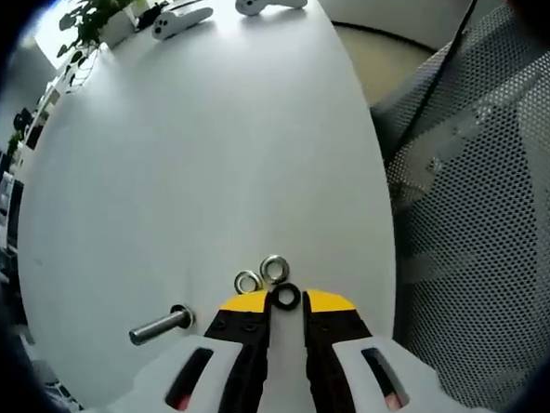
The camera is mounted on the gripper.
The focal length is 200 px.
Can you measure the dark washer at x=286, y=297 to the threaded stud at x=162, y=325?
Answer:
8.4 cm
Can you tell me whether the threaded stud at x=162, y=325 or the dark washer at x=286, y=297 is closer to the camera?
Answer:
The threaded stud
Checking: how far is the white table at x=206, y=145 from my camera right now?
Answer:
15.5 cm
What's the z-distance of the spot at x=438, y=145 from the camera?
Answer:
10.4 cm
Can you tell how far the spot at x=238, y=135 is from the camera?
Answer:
15.4 cm
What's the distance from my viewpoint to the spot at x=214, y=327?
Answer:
6.9 cm
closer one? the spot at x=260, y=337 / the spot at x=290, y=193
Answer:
The spot at x=260, y=337
